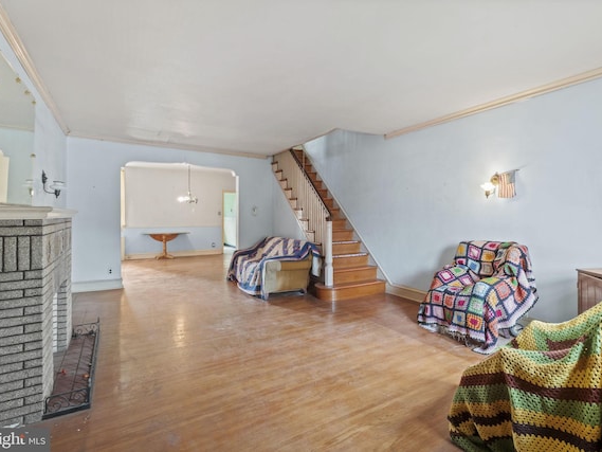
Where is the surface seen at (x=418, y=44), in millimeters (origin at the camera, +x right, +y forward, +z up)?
(906, 2452, 1392)

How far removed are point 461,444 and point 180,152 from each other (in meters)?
6.24

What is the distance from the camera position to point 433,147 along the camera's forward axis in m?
4.48

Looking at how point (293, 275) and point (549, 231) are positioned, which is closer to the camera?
point (549, 231)

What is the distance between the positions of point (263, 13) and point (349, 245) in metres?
4.12

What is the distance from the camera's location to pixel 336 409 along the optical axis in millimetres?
2130

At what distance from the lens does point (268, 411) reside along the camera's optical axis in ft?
6.97

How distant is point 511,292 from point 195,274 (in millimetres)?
5857

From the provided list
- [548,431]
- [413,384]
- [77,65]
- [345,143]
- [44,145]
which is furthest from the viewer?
[345,143]

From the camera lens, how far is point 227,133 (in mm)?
5309

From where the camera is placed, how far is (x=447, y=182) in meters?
4.31

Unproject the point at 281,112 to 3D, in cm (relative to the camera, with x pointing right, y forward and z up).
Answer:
(-24, 418, 146)

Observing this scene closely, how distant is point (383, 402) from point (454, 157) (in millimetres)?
3272

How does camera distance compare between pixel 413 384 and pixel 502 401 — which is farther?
pixel 413 384

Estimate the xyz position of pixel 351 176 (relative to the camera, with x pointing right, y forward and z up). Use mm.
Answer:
(965, 6060, 937)

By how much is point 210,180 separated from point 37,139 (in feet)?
23.8

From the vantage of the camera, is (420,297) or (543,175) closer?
(543,175)

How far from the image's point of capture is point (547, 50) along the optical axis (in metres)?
2.51

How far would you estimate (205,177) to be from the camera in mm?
10595

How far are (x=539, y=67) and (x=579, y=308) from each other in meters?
2.18

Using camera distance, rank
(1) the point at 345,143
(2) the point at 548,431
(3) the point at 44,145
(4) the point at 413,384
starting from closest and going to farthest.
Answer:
1. (2) the point at 548,431
2. (4) the point at 413,384
3. (3) the point at 44,145
4. (1) the point at 345,143

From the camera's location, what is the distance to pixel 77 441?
6.16 feet

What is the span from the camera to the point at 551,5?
6.48 ft
